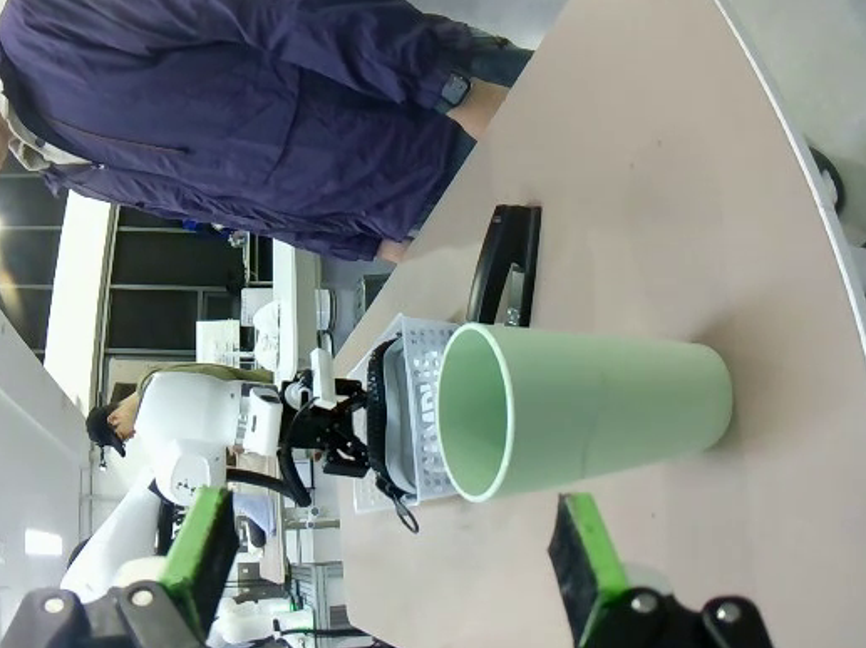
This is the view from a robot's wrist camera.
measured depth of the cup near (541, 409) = 0.25 meters
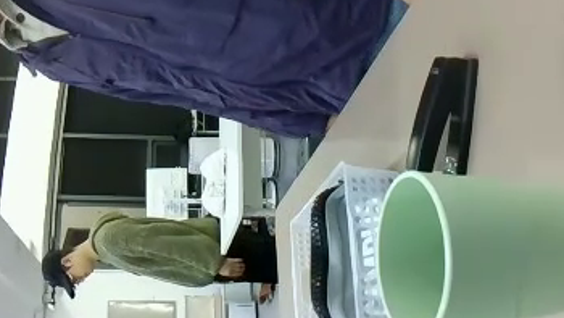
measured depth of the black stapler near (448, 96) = 0.51 meters
